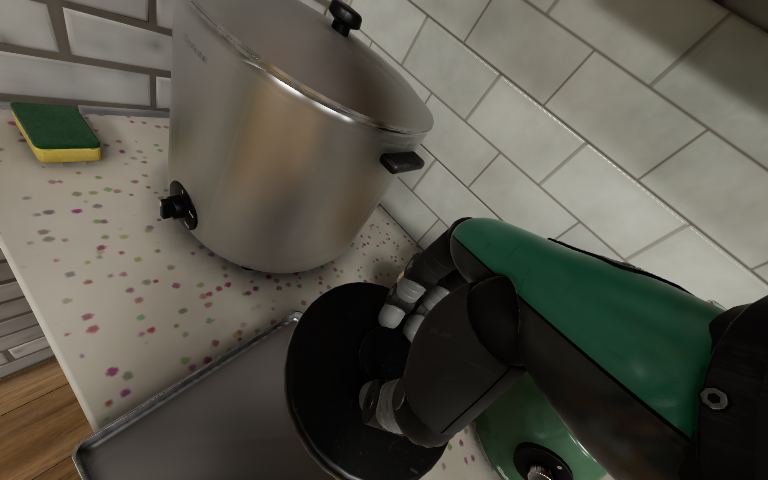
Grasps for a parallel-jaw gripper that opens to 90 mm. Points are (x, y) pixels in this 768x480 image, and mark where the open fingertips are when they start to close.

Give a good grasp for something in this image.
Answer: [[11, 137], [101, 142]]

